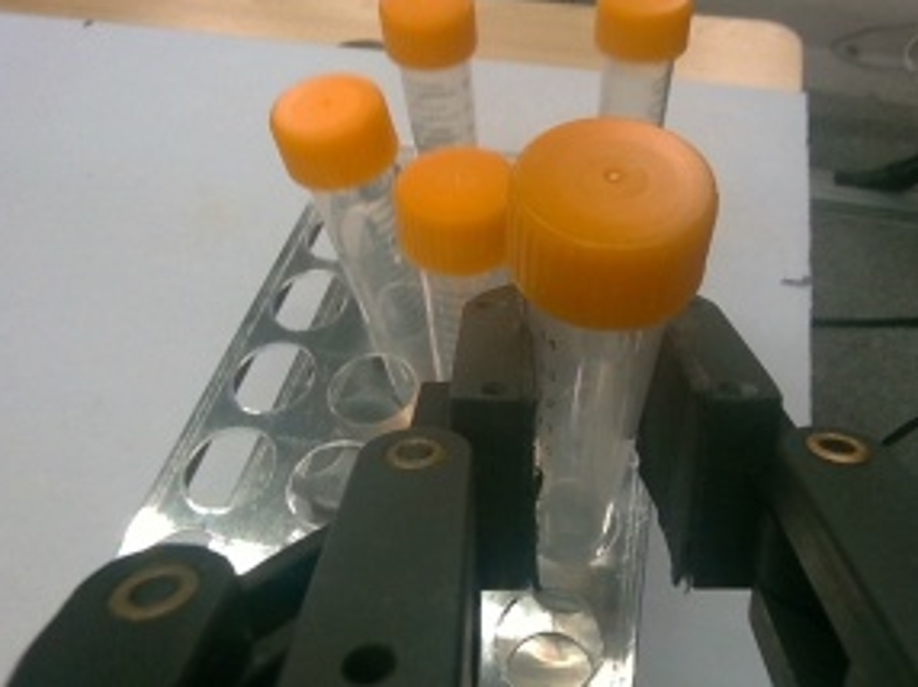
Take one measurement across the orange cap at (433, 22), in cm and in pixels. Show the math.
Physical span ≈ 1.9 cm
Endpoints: (383, 22), (473, 22)
Apparent span = 473 - 383 = 90 px
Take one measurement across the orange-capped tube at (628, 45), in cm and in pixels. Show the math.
Physical span ≈ 1.8 cm
Endpoints: (599, 42), (682, 52)
Apparent span = √((682 - 599)² + (52 - 42)²) = 84 px
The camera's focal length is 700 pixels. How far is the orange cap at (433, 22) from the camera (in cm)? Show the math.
Distance = focal length × physical span / apparent span = 700 × 1.9 / 90 = 14.8 cm
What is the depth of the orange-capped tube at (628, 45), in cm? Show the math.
Distance = focal length × physical span / apparent span = 700 × 1.8 / 84 = 15.0 cm
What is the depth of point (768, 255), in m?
0.279
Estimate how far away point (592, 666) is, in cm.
12.0
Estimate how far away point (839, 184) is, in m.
1.341
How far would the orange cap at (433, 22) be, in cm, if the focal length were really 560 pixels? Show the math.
Distance = focal length × physical span / apparent span = 560 × 1.9 / 90 = 11.8 cm
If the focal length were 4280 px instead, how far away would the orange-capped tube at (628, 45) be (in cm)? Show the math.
Distance = focal length × physical span / apparent span = 4280 × 1.8 / 84 = 91.7 cm
